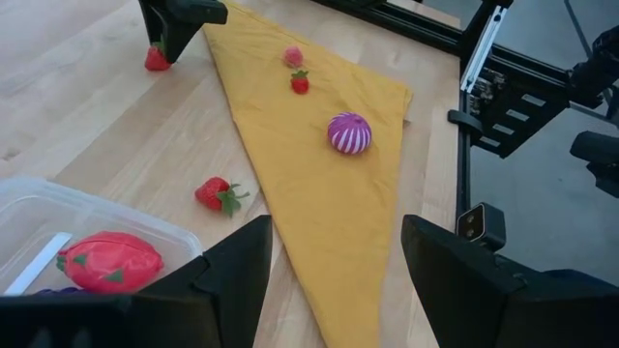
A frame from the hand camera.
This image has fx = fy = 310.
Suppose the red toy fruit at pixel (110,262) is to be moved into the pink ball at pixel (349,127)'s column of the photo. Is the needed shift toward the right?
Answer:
yes
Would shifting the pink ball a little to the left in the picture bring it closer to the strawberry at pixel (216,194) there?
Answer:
yes
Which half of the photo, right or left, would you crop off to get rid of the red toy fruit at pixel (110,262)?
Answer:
left
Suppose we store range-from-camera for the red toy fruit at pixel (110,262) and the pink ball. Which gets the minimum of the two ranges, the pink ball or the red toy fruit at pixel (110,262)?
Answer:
the red toy fruit
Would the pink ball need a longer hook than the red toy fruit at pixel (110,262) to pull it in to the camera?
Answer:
yes
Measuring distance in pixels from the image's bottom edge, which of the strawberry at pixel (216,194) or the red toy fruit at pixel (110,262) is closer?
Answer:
the red toy fruit
